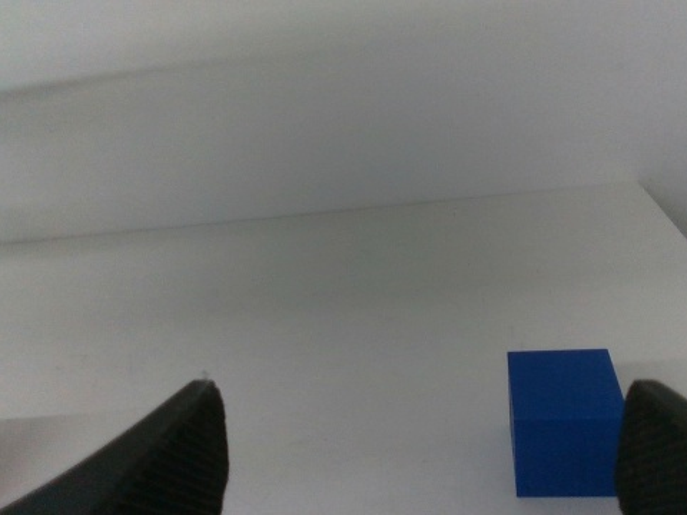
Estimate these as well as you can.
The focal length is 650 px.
### Say whether point [547, 39] is located less than 30 cm from the camera that shot this. Answer in JSON.
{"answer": false}

### Say whether point [248, 399] is located less than 30 cm from the camera that shot this. Answer in JSON.
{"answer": false}

### Say whether the blue cube at [566, 421] is located less than 60 cm from the camera that shot this. Answer in JSON.
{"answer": true}

### Say whether point [474, 447] is located less than 70 cm from the camera that shot this. Answer in JSON.
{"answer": true}

